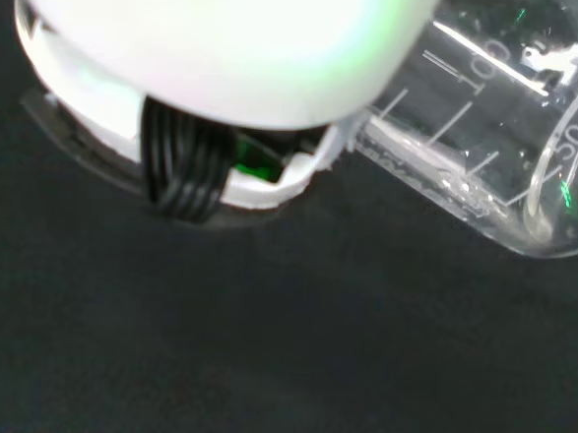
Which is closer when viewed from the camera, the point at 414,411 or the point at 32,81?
the point at 414,411

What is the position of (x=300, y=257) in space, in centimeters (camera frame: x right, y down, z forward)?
(0.5, 1.6, 24.1)

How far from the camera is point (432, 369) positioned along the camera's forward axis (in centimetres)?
22.9

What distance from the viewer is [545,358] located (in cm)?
23.0

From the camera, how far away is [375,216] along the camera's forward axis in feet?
0.807

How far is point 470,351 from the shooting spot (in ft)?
0.757

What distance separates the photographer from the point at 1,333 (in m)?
0.233

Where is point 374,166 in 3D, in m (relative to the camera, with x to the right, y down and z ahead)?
(0.036, -0.021, 0.252)

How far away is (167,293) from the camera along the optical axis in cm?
23.7

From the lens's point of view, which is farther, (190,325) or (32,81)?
(32,81)

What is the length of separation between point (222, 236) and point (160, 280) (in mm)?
30

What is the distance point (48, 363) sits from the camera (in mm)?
230

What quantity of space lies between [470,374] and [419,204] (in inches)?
2.73

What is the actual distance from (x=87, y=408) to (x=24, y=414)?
0.023m

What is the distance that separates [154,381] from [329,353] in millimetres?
67

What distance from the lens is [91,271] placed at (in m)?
0.240

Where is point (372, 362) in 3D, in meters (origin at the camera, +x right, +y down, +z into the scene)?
(0.032, 0.056, 0.230)

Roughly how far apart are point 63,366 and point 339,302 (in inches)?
4.22

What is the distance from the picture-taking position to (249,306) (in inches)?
9.28

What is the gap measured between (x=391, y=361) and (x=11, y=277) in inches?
5.96
